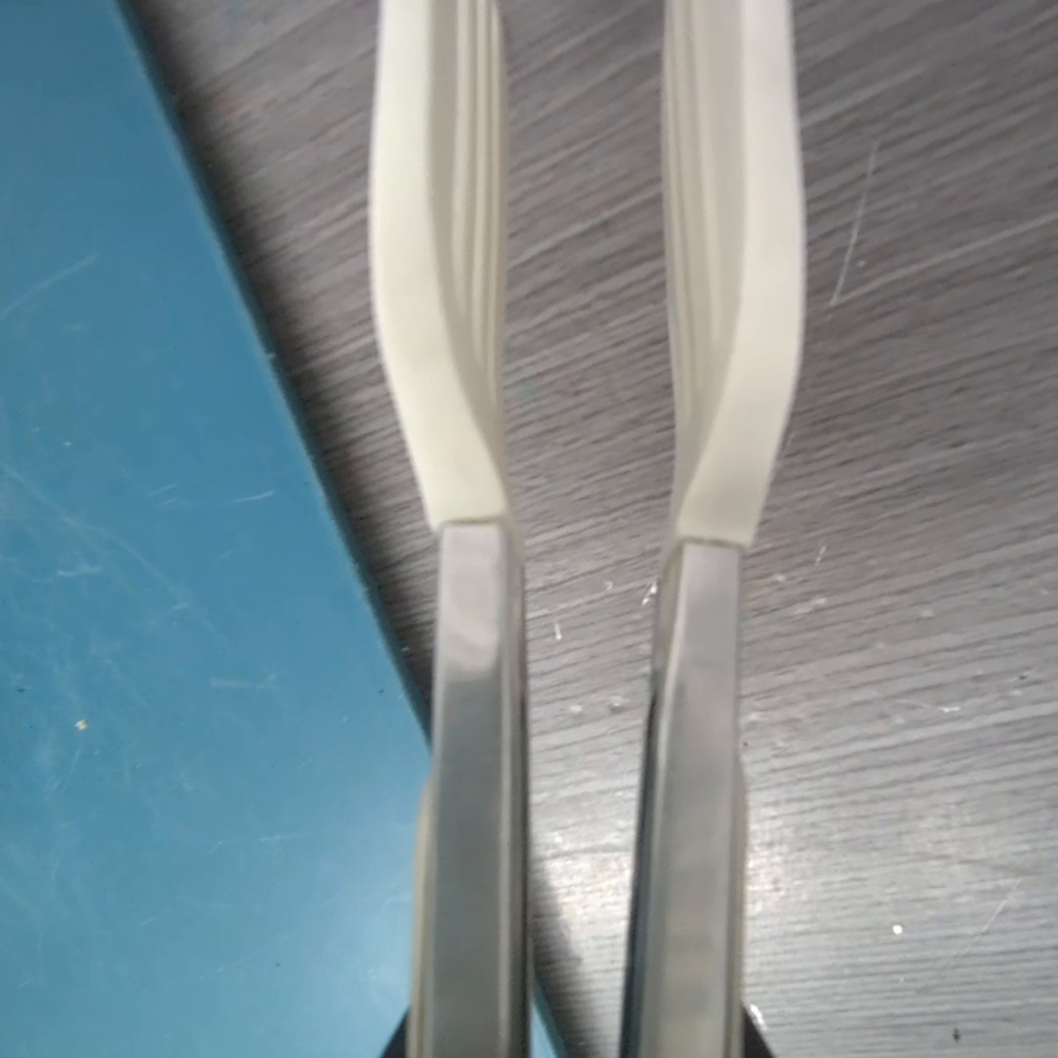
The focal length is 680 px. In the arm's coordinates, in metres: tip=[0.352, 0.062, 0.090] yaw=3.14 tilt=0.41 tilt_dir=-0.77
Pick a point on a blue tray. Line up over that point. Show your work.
Blue tray: at (14, 594)
Going straight down, the gripper lands at: (663, 758)
Error right in the image ~ -0.191 m
Error up in the image ~ 0.031 m
Image right, in the arm's axes = (cos(yaw), sin(yaw)) = (cos(3.14), sin(3.14)) = (-1.000, 0.002)
Image up, in the arm's axes = (-sin(yaw), cos(yaw)) = (-0.002, -1.000)
Move = error right * image right + error up * image up = -0.191 * (-1.000, 0.002) + 0.031 * (-0.002, -1.000) = (0.191, -0.031) m
Goal = tip + move = (0.352, 0.062) + (0.191, -0.031) = (0.543, 0.031) m
Distance to move = sqrt(0.191**2 + (-0.031)**2) = 0.193 m
Lined up before the move (within 0.02 m)? 0.193 >= 0.02, so no
